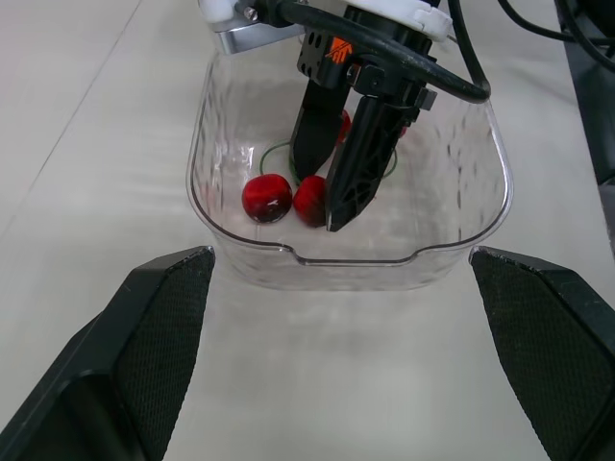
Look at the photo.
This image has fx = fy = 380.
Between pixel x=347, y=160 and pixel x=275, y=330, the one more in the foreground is pixel x=347, y=160.
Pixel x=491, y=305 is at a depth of 3.6 inches.
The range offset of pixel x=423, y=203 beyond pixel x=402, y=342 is 1.7 inches.
